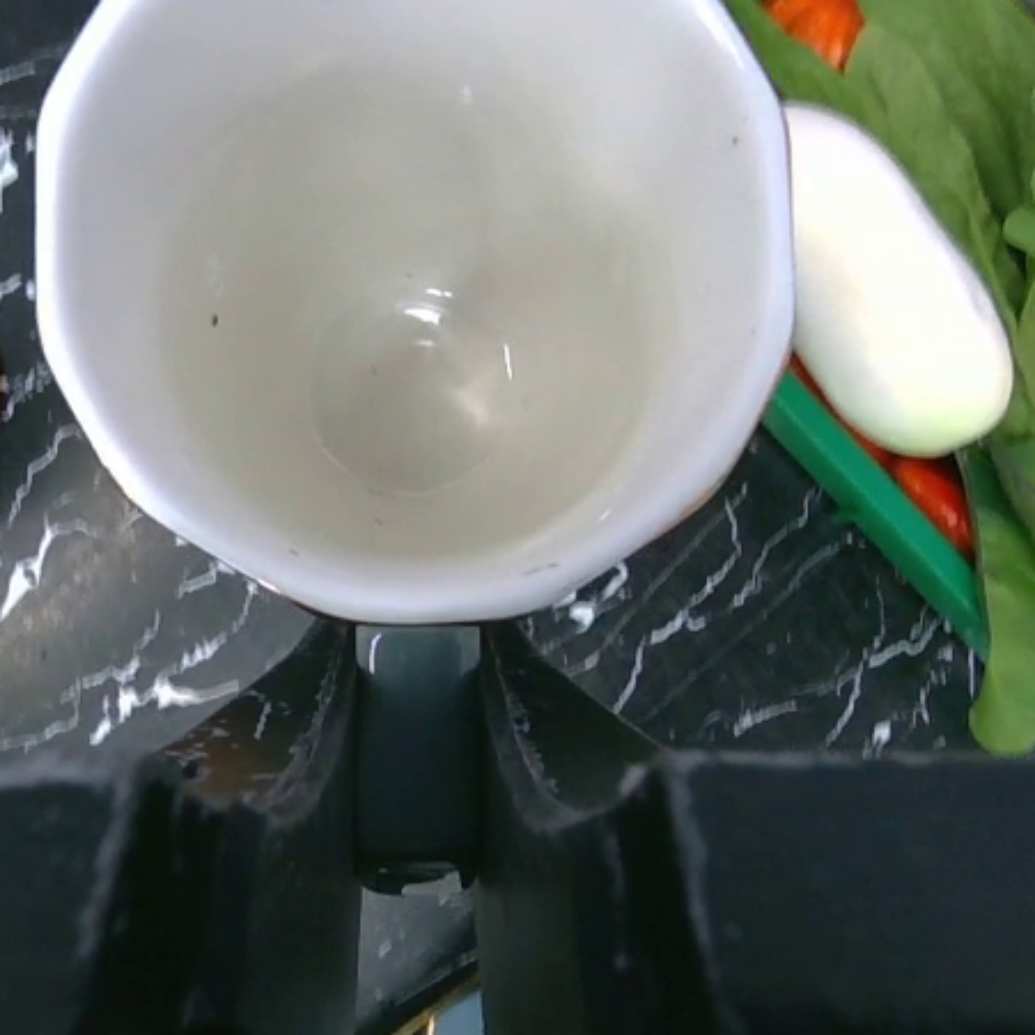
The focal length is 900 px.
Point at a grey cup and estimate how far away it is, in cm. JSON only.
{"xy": [411, 258], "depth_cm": 15.6}
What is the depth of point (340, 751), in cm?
8.1
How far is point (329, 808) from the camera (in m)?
0.063
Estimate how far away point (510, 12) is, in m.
0.113
